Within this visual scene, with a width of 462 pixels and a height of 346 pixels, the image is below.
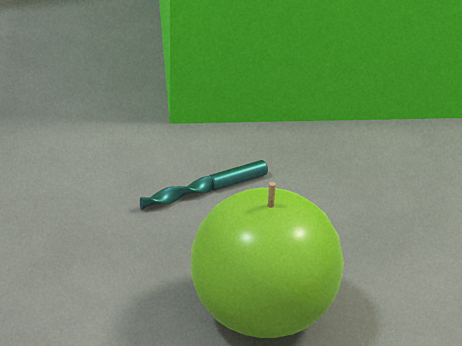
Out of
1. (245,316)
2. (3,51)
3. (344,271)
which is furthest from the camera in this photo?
(3,51)

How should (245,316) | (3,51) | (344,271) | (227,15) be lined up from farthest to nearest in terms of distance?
(3,51) → (227,15) → (344,271) → (245,316)

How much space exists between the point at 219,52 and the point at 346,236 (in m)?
0.120

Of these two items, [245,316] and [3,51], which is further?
[3,51]

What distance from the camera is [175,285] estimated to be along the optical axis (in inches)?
16.82

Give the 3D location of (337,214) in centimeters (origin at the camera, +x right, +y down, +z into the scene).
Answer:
(5.0, 1.9, 47.3)

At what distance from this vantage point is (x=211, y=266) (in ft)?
1.239

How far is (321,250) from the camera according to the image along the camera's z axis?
0.377 metres

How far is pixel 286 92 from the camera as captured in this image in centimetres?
53.0

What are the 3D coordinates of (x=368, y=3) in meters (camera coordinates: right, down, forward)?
(0.069, -0.085, 0.505)

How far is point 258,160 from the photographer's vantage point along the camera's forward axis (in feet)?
1.669

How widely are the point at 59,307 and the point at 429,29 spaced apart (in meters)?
0.239

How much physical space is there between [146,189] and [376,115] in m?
0.139

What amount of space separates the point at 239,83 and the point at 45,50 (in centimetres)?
13.7

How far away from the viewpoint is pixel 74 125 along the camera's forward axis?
52.9 cm

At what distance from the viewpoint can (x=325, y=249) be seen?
1.243 ft

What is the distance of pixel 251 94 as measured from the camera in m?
0.529

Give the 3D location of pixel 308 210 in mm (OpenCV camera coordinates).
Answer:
(30, 15, 386)

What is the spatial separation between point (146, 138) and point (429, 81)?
0.153 metres

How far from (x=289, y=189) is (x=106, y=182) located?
0.088 metres

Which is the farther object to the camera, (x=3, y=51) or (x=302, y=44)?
(x=3, y=51)

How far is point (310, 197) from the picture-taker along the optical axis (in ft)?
1.588
